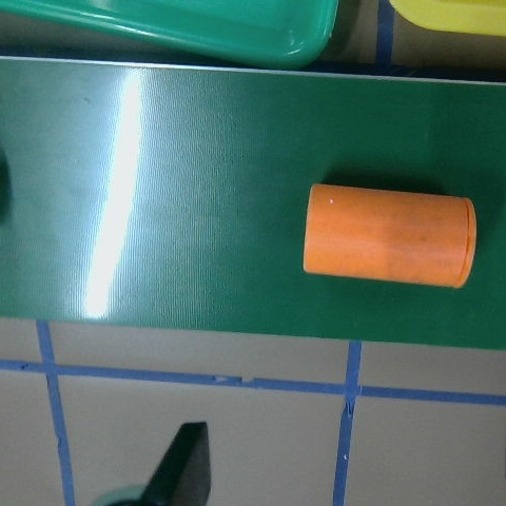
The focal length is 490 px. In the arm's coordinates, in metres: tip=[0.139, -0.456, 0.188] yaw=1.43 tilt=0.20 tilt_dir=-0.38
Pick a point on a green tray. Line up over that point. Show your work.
Green tray: at (281, 34)
Spot straight below the gripper: (349, 285)
Gap right in the image: about -0.038 m
Gap up in the image: about 0.141 m
Image right, in the arm's axes = (cos(yaw), sin(yaw)) = (cos(1.43), sin(1.43)) = (0.140, 0.990)
Image up, in the arm's axes = (-sin(yaw), cos(yaw)) = (-0.990, 0.140)
Move = gap right * image right + gap up * image up = -0.038 * (0.140, 0.990) + 0.141 * (-0.990, 0.140) = (-0.145, -0.018) m
Target = tip + move = (0.139, -0.456) + (-0.145, -0.018) = (-0.006, -0.474) m
Length of the move = sqrt((-0.145)^2 + (-0.018)^2) = 0.146 m
Lined up before moving (within 0.02 m)? 0.146 >= 0.02, so no
